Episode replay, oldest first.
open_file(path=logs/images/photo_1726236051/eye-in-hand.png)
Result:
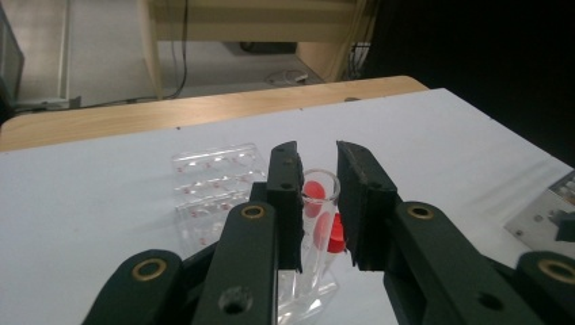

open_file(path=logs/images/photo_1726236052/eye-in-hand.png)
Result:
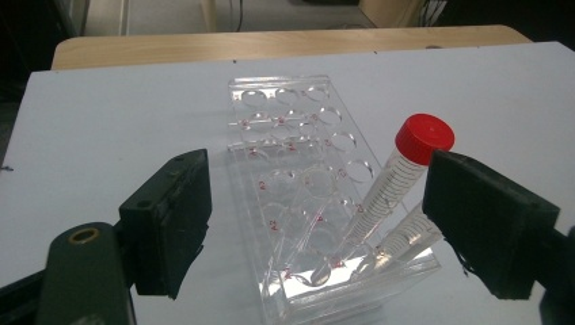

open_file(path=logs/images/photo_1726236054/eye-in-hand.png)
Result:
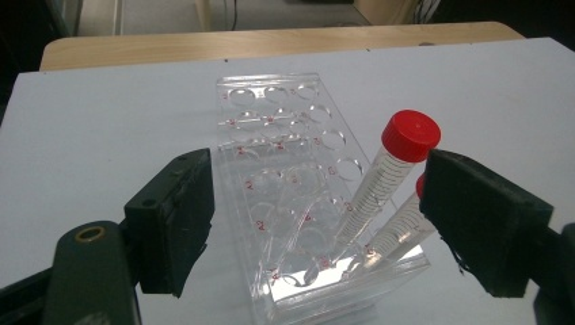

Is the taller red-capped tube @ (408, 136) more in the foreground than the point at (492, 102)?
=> Yes
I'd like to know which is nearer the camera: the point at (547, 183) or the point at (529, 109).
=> The point at (547, 183)
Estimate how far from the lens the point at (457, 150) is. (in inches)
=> 12.0 inches
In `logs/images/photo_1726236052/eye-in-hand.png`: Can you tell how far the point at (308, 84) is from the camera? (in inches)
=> 8.7 inches
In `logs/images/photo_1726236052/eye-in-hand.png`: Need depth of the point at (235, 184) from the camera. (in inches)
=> 9.5 inches
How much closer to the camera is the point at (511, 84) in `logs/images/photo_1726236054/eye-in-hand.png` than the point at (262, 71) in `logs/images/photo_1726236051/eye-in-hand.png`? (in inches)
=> 66.0 inches
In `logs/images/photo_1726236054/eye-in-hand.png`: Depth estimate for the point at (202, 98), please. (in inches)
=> 11.8 inches
